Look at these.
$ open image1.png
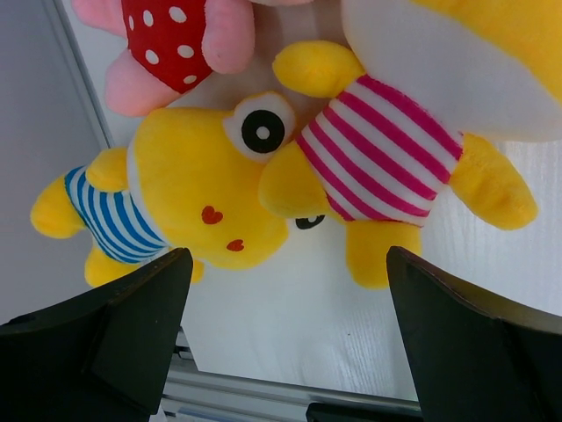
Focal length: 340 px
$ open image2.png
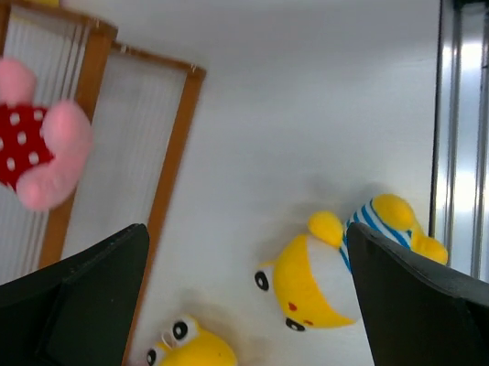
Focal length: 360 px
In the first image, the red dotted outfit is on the left.
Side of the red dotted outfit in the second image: left.
